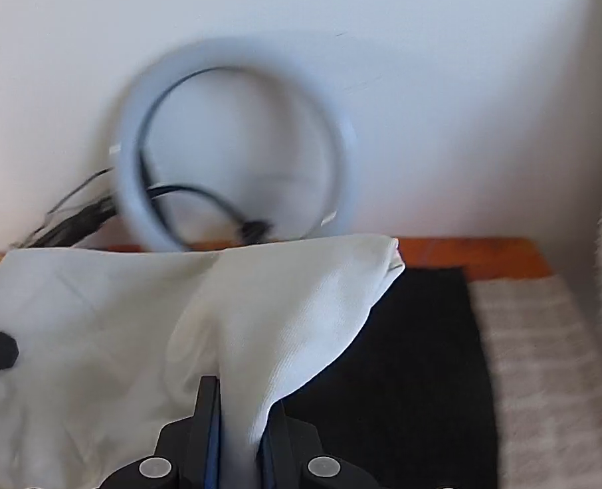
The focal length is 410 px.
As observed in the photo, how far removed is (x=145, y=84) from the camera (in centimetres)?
34.9

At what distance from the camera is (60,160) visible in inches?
16.62

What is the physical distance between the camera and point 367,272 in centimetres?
13.7

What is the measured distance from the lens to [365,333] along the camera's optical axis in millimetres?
245

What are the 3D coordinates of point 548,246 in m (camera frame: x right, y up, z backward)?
(0.332, 0.004, -0.474)

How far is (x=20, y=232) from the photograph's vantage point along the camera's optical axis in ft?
1.593

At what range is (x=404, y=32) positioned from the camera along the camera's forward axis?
343mm

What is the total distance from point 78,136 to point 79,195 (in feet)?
0.256

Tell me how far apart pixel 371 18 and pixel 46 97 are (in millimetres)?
351

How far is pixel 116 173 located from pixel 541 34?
1.524 ft

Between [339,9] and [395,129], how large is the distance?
0.133 meters

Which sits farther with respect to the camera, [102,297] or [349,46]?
[349,46]

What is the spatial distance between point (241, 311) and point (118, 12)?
0.358m

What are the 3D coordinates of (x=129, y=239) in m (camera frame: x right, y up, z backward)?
(-0.219, 0.009, -0.496)

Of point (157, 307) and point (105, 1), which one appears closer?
point (157, 307)

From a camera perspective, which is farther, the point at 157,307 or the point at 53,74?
the point at 53,74

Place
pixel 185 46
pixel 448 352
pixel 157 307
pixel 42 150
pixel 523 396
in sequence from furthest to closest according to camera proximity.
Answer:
pixel 42 150 → pixel 185 46 → pixel 523 396 → pixel 448 352 → pixel 157 307

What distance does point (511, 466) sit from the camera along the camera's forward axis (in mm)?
249

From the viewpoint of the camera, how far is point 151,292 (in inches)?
7.07

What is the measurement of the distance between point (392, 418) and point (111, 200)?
36.9 centimetres

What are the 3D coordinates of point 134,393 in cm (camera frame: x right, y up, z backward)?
(-6.8, -6.1, -15.0)

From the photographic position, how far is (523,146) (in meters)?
0.400

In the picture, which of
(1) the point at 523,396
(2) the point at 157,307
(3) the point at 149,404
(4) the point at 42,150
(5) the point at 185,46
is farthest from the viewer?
(4) the point at 42,150
